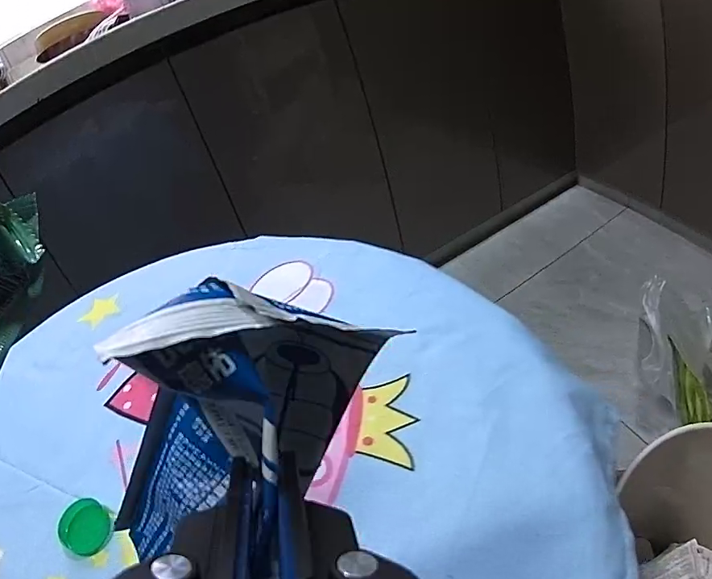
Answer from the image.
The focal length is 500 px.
the surface at (238, 18) depth from viewpoint: 75.1 centimeters
the surface at (95, 149) depth from viewpoint: 71.9 centimeters
the surface at (149, 456) depth from viewpoint: 13.1 centimeters
